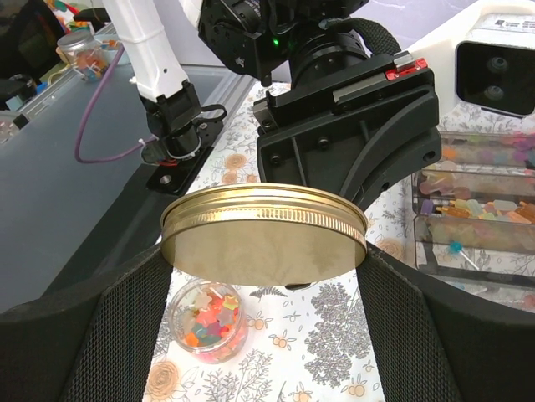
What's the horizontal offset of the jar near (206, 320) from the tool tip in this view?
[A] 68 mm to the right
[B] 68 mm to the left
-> B
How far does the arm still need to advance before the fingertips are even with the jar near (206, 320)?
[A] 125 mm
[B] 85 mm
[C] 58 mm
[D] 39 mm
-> C
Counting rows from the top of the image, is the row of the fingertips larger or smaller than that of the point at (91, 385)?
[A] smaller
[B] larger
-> A
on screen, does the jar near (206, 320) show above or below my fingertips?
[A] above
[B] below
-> B
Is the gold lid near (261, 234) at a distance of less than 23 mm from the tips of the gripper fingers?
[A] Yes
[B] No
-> B
